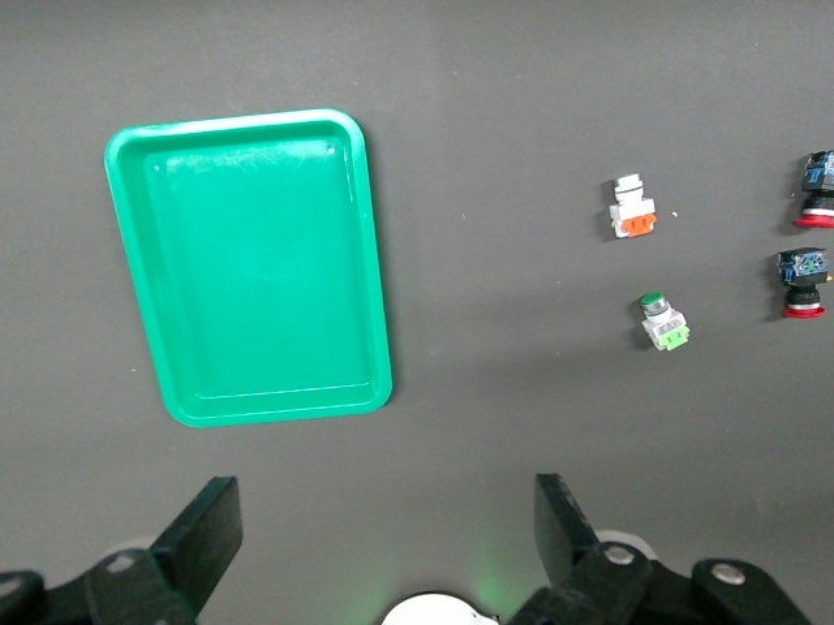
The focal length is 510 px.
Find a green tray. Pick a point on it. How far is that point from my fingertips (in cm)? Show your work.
Where the fingertips would meet: pixel (389, 508), depth ≈ 16.4 cm
Green tray: pixel (244, 214), depth ≈ 54.9 cm
Ahead = object depth - fingertip depth = 54.9 - 16.4 = 38.5 cm
Right of the fingertips ≈ -18.2 cm
Down from the fingertips ≈ -17.6 cm
Distance = √(ahead² + right² + down²) = √(38.5² + (-18.2)² + (-17.6)²) = 46.1 cm
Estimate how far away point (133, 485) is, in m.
0.641
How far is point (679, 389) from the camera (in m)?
0.614
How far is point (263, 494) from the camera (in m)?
0.646
